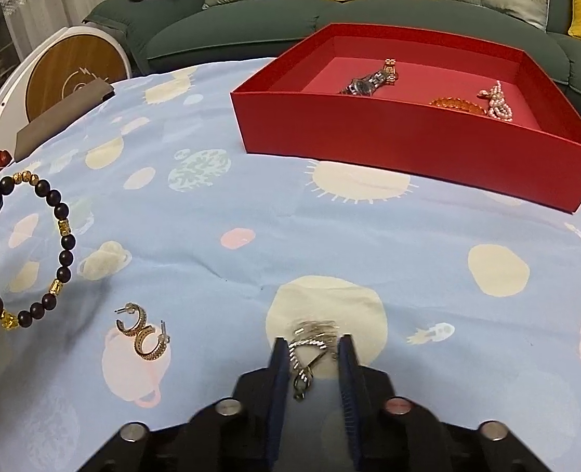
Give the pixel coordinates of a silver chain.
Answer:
[309, 355]

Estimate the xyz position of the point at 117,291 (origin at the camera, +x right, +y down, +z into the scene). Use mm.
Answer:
(-100, 30, 163)

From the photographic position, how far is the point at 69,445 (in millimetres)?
104

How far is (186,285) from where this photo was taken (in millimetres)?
158

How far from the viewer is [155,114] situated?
1.068 ft

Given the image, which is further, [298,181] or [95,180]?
[95,180]

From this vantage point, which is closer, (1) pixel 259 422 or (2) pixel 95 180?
(1) pixel 259 422

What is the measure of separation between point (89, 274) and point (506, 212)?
260 millimetres

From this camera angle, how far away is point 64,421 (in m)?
0.112

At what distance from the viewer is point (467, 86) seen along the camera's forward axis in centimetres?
27.9

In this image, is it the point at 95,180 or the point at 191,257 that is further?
the point at 95,180

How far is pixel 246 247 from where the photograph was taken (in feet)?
0.553

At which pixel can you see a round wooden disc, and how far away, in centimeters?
(73, 71), 82.5 centimeters

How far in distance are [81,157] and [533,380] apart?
1.388ft

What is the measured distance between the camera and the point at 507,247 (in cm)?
14.1

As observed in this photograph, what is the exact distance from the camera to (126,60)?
3.326 ft

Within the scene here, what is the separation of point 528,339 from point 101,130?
45.3 centimetres

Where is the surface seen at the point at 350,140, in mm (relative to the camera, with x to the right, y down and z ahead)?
(36, -59, 189)

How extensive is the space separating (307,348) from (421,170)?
12.8 centimetres
